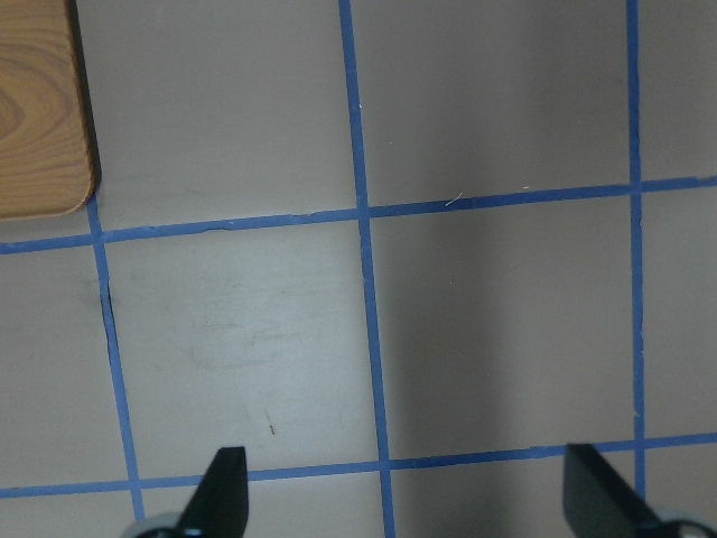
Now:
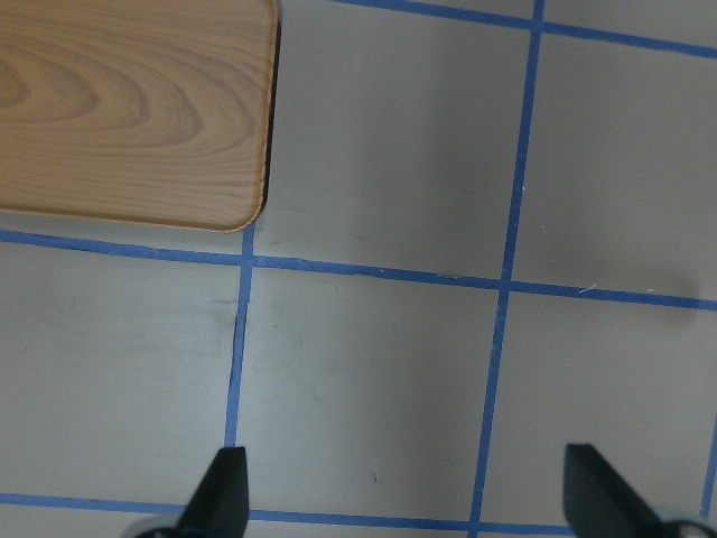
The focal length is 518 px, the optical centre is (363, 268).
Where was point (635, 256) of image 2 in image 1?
[500, 154]
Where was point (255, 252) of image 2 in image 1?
[103, 228]
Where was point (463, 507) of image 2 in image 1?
[369, 447]
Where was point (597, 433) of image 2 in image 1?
[498, 351]
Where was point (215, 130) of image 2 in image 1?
[35, 115]
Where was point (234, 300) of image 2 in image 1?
[95, 280]
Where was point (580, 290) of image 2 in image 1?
[446, 203]
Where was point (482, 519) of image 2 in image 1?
[392, 457]
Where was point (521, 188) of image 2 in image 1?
[358, 107]
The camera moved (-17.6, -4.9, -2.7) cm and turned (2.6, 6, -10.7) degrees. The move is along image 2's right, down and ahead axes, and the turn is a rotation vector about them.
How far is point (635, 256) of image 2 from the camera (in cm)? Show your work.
In image 1: (500, 154)
Lens distortion: small
Corrected for the turn = (500, 154) rotated by (-2.6, -6, 10.7) degrees = (459, 202)
Parallax in x = 459 − 635 = -176 px
Pixels from centre = 459 − 363 = 96 px
Depth = (focal length × move right − pixels from centre × move ahead) / parallax = (518 × (-17.6) − 96 × (-2.7)) / (-176) = (-9116.8 − (-259.2)) / (-176) = -8857.6 / (-176) = 50.3 cm
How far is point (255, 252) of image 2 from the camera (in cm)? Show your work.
In image 1: (103, 228)
Lens distortion: small
Corrected for the turn = (103, 228) rotated by (-2.6, -6, 10.7) degrees = (44, 194)
Parallax in x = 44 − 255 = -211 px
Pixels from centre = 44 − 363 = -319 px
Depth = (focal length × move right − pixels from centre × move ahead) / parallax = (518 × (-17.6) − (-319) × (-2.7)) / (-211) = (-9116.8 − 861.3) / (-211) = -9978.1 / (-211) = 47.3 cm
